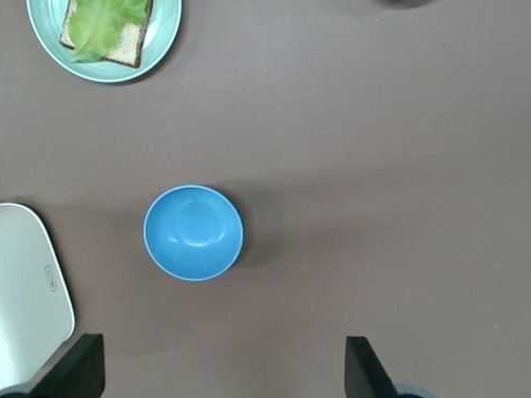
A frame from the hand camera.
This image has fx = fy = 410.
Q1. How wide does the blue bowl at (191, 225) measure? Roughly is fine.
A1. 14 cm

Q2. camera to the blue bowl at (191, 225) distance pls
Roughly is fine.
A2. 60 cm

